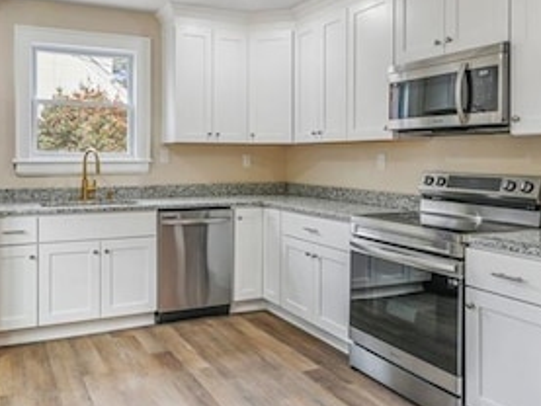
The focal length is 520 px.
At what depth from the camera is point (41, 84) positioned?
155 inches

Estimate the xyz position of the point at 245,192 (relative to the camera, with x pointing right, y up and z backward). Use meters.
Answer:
(-0.26, 0.12, -4.86)

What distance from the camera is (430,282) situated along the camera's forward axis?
2775 millimetres

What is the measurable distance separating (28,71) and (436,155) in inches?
119

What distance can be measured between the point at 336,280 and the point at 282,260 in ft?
2.23

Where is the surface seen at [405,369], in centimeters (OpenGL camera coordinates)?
(68, -86, -299)

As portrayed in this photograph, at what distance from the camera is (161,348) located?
3532 mm

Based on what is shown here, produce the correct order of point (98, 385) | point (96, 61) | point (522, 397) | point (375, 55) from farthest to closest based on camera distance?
point (96, 61), point (375, 55), point (98, 385), point (522, 397)

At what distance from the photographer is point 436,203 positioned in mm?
3435

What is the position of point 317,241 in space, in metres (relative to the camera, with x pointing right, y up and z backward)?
(0.30, -0.24, -3.76)

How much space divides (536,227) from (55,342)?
3033 mm

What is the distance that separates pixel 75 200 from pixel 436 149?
2.67 meters

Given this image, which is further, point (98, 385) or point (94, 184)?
point (94, 184)

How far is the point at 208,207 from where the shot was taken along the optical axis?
402 cm

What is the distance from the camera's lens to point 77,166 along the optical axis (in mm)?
4063

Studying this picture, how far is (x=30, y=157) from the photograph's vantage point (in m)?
3.87

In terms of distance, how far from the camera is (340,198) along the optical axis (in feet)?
14.5

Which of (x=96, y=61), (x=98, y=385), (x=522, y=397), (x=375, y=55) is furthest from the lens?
(x=96, y=61)

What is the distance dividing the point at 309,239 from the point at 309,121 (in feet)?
3.20

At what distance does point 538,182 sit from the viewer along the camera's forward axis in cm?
293

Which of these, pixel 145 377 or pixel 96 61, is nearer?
pixel 145 377

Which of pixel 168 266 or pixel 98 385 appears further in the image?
pixel 168 266

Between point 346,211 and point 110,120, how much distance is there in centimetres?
210
